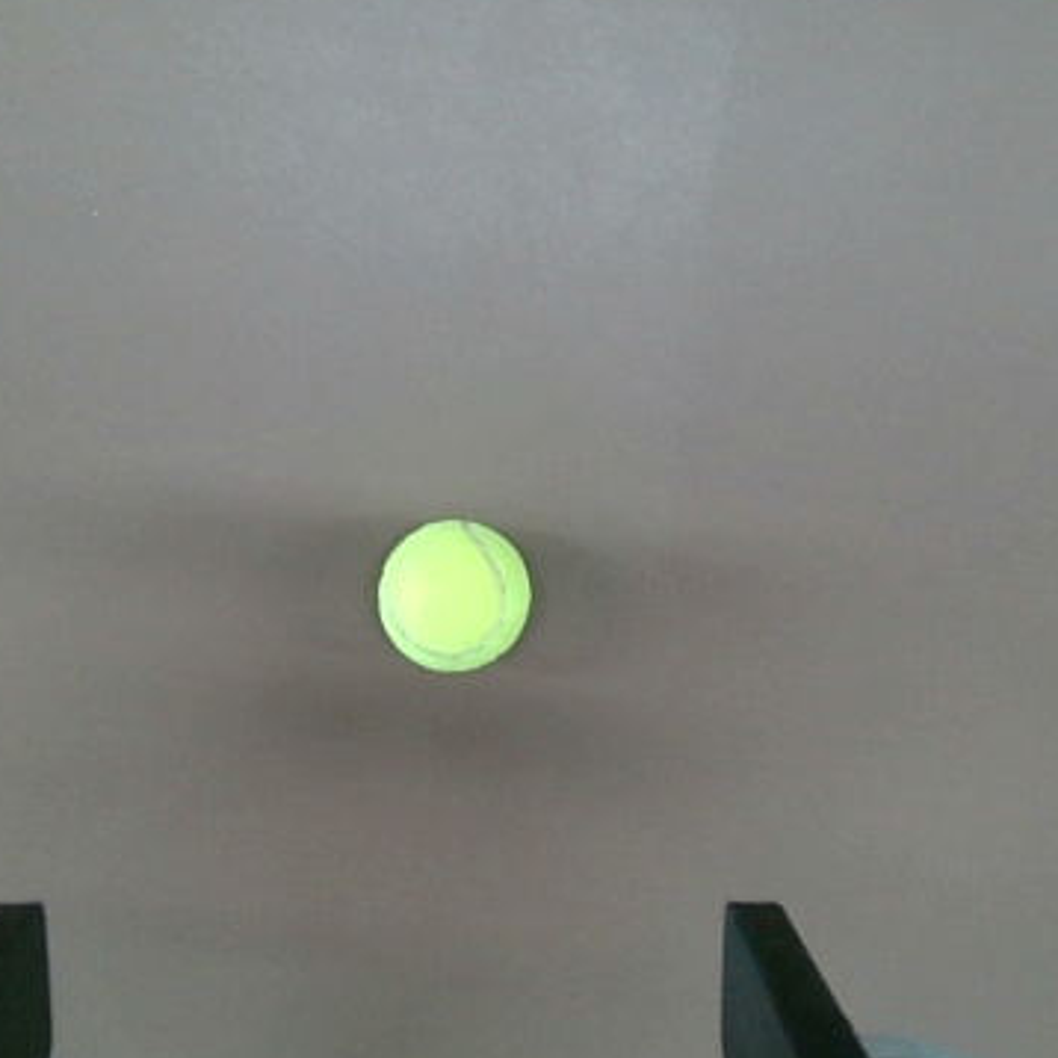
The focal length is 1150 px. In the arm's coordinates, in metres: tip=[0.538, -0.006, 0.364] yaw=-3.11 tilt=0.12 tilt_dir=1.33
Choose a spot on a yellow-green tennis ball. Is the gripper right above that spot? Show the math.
Yellow-green tennis ball: pixel (456, 580)
Where the gripper would land: (464, 462)
Error right in the picture ~ -0.002 m
Error up in the picture ~ -0.041 m
Picture right, in the arm's axes = (cos(yaw), sin(yaw)) = (cos(-3.11), sin(-3.11)) = (-1.000, -0.032)
Picture up, in the arm's axes = (-sin(yaw), cos(yaw)) = (0.032, -1.000)
Move = error right * picture right + error up * picture up = -0.002 * (-1.000, -0.032) + (-0.041) * (0.032, -1.000) = (0.001, 0.041) m
Target = tip + move = (0.538, -0.006) + (0.001, 0.041) = (0.539, 0.035) m
Distance to move = sqrt(0.001**2 + 0.041**2) = 0.041 m
Lined up (within 0.02 m)? 0.041 >= 0.02, so no
